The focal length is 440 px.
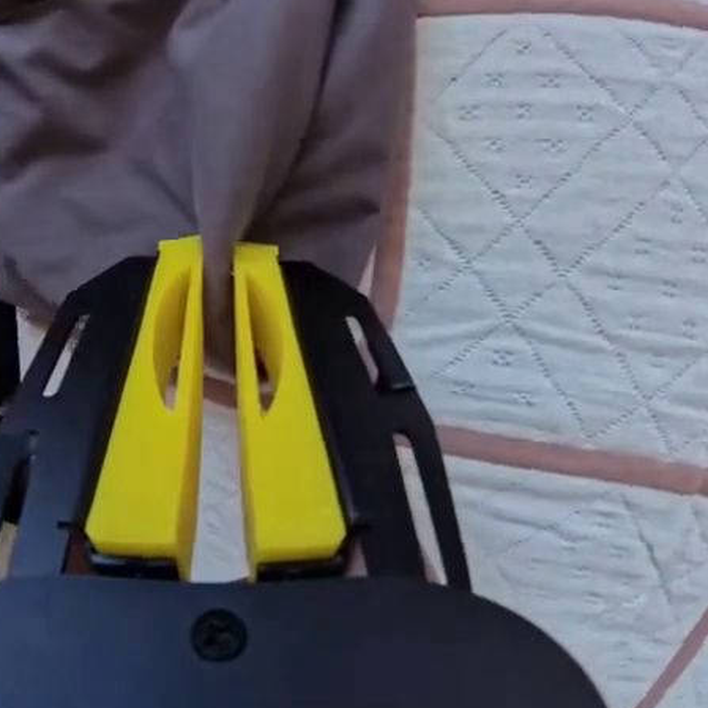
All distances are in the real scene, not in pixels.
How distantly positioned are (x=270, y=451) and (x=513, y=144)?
124mm

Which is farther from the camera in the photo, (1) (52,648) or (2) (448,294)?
(2) (448,294)

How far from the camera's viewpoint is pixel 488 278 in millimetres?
146

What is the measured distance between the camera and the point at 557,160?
131 millimetres

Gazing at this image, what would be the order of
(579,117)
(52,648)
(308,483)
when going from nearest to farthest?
(52,648) < (308,483) < (579,117)

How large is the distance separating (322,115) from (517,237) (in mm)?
75

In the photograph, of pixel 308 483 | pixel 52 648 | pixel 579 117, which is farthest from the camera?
pixel 579 117

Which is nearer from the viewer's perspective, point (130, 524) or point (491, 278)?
point (130, 524)

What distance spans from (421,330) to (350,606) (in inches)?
4.44

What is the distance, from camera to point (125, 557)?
58mm

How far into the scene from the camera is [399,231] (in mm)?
153

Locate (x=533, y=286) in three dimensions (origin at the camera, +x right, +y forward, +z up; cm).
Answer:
(6.0, 14.1, 2.1)

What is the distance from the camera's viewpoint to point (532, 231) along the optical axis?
0.138 meters

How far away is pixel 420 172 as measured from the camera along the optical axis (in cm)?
14.6

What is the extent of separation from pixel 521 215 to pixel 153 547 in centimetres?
13.7

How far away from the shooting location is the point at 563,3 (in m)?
0.116

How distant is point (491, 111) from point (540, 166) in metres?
0.024

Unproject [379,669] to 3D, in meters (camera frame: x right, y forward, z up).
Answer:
(0.005, 0.049, -0.039)

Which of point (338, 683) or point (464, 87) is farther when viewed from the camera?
point (464, 87)

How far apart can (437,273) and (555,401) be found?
0.193 feet

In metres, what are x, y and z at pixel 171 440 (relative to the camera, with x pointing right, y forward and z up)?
(-0.030, 0.070, -0.015)

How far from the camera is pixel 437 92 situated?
13.8 centimetres

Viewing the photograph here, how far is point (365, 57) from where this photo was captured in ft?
0.427
